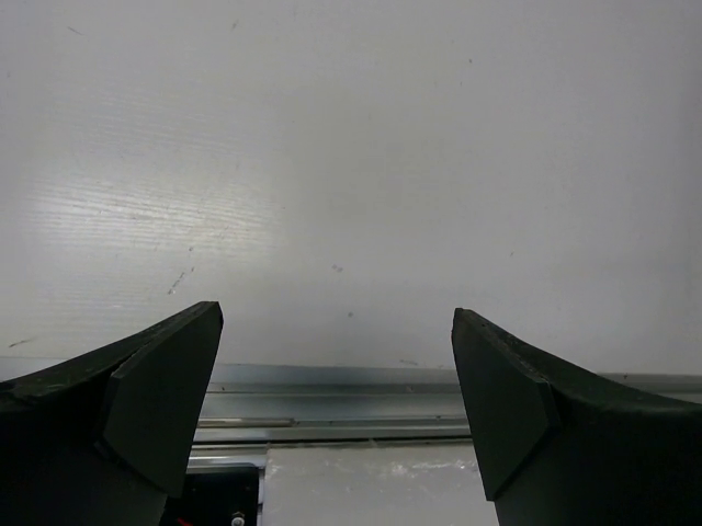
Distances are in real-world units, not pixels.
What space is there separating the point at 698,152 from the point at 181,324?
0.535 m

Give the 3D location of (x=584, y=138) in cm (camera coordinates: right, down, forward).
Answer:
(22.4, -12.4, 41.1)

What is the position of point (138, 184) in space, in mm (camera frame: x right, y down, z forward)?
(-162, -63, 328)

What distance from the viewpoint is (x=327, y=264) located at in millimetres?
360

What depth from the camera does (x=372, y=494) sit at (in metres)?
0.364

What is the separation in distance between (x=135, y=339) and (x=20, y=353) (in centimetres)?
28.5

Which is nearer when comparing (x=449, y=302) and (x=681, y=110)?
(x=449, y=302)

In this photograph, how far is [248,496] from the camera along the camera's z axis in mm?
343

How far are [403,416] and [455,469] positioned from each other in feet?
0.221

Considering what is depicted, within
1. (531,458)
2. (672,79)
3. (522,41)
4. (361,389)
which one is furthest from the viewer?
(672,79)

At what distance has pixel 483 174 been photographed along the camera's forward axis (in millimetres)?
389

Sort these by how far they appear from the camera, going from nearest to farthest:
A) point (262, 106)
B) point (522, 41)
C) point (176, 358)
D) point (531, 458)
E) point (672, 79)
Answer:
point (531, 458)
point (176, 358)
point (262, 106)
point (522, 41)
point (672, 79)

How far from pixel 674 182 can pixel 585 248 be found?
0.126m

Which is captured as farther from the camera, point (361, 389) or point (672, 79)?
point (672, 79)

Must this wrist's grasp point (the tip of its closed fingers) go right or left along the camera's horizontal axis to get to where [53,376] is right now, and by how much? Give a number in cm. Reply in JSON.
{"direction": "left", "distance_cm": 5.1}

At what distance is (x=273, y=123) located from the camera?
0.348 metres

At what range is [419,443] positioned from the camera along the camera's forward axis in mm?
382

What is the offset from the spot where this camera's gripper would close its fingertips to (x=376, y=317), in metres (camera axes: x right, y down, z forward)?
(0.028, 0.026, 0.221)

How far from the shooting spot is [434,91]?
1.238 ft

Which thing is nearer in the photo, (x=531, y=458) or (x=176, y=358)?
(x=531, y=458)

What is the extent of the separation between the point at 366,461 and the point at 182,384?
284mm

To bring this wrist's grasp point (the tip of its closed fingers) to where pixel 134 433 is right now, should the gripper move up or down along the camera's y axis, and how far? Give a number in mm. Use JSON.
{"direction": "down", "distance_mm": 20}

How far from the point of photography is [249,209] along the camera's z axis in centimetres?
34.5

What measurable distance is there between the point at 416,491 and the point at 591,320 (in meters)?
0.233

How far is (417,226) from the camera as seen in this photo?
1.235 feet

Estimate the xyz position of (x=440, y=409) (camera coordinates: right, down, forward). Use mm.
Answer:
(80, 128, 387)

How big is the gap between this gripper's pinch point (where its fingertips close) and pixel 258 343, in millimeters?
216
